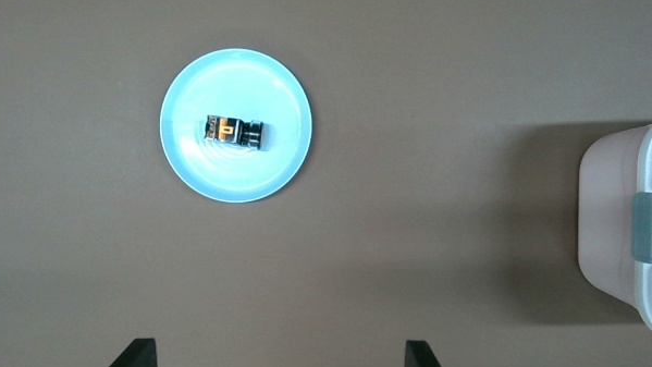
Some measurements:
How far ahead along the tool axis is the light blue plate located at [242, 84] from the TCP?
37.4 centimetres along the approach axis.
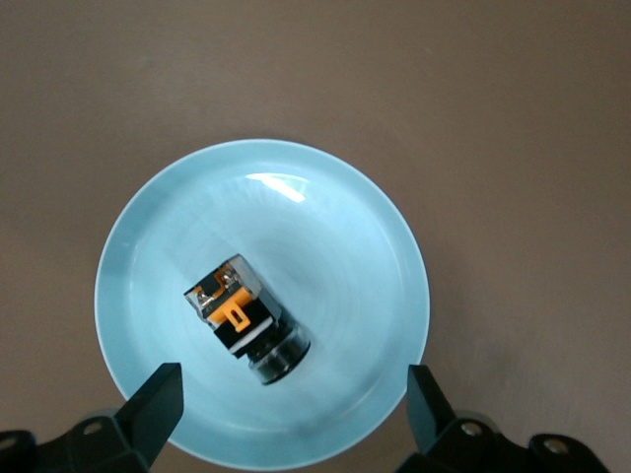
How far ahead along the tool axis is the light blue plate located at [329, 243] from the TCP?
6.5 centimetres along the approach axis.
